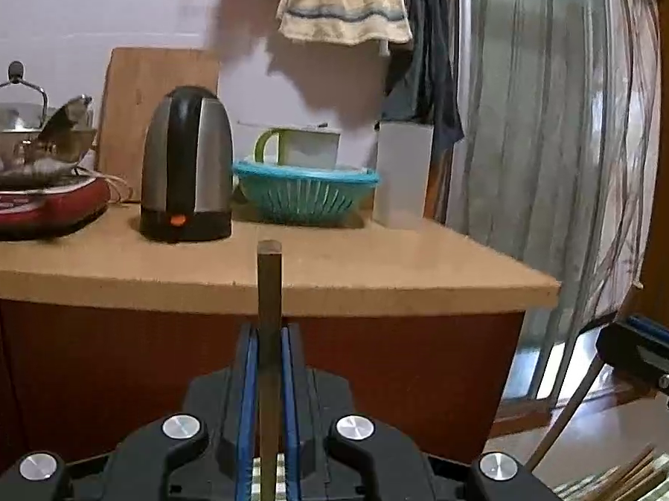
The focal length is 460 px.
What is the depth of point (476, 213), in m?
1.48
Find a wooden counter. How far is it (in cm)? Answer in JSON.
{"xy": [196, 274], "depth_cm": 54.2}
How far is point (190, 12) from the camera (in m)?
0.99
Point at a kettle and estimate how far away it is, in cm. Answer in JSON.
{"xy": [189, 163], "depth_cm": 64.9}
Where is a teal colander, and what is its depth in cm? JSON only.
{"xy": [308, 192], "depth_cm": 81.9}
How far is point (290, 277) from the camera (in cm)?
55.8
